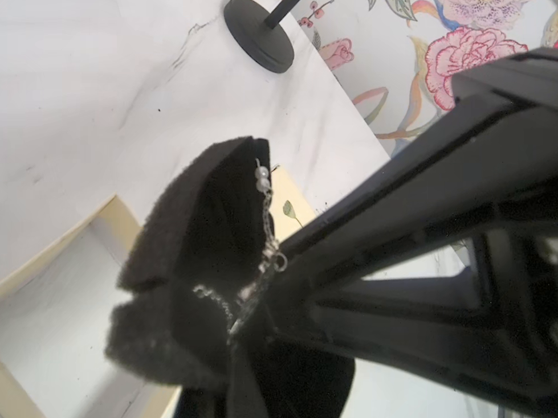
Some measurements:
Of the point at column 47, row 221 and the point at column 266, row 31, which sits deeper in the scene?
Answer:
That would be the point at column 266, row 31.
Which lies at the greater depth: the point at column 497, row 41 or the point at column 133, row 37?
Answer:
The point at column 497, row 41, it's more distant.
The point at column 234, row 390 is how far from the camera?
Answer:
That's 3 in.
